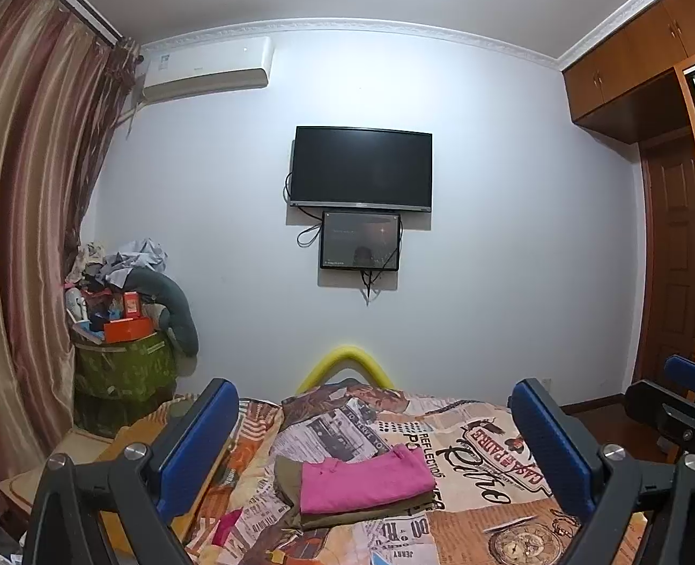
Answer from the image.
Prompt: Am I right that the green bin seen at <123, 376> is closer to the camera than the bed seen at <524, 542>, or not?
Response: No

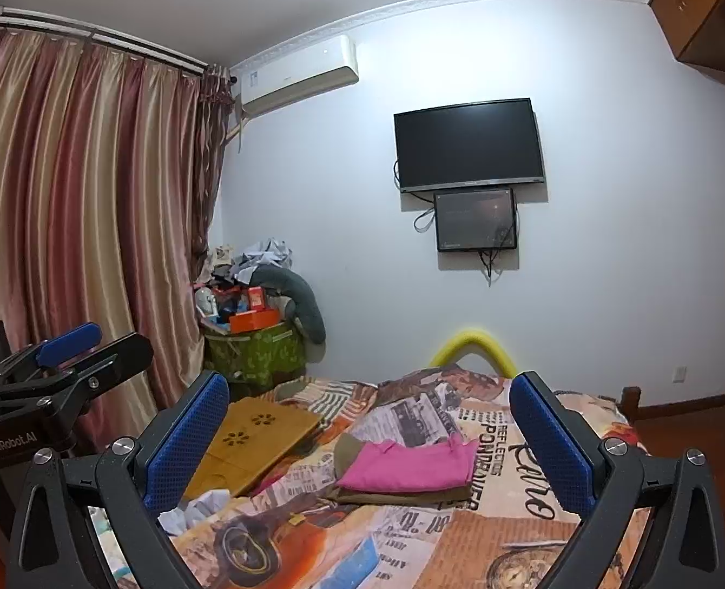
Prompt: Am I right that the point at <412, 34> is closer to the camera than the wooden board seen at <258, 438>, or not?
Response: No

